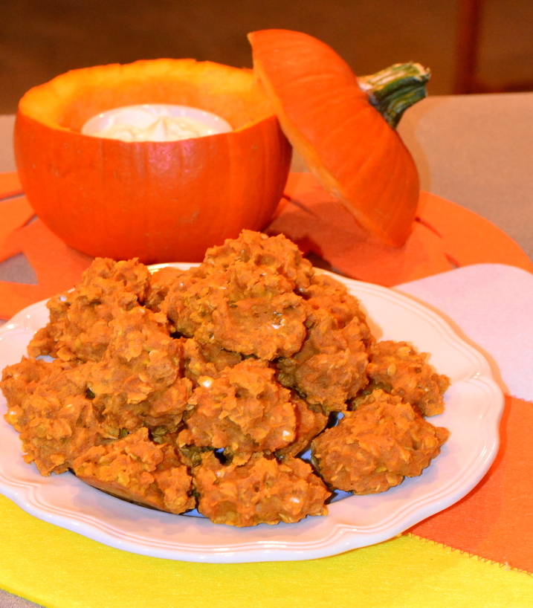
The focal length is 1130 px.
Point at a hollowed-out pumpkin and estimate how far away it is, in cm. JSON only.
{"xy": [151, 173], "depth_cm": 68.1}
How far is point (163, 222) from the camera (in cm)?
70.1
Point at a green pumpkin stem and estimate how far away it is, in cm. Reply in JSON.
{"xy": [395, 89], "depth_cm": 72.4}
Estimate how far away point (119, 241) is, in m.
0.707
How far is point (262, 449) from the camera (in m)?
0.523
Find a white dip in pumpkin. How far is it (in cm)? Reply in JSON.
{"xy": [155, 123], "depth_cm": 70.3}
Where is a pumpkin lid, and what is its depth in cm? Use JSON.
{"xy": [339, 131], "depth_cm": 70.0}
